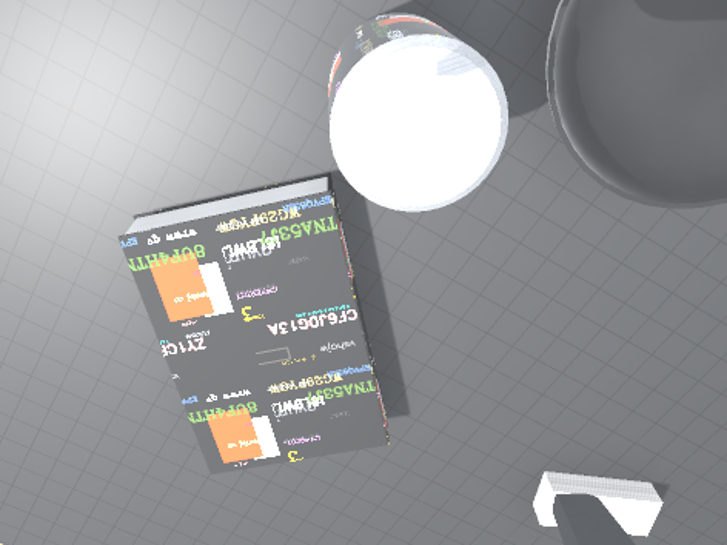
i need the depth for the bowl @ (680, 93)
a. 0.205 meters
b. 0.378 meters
b
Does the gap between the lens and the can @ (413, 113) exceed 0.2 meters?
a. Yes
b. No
a
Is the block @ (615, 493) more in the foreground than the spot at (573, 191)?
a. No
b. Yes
a
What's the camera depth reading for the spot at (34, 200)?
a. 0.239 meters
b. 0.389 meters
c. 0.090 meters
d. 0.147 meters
b
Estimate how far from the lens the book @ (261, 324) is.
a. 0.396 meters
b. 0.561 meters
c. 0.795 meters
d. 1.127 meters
a
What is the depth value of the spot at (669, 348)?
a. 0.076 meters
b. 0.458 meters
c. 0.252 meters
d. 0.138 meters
b
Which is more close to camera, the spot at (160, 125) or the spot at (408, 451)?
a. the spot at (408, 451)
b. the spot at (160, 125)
b
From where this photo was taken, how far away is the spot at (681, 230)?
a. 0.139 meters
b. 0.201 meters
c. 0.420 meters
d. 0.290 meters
c
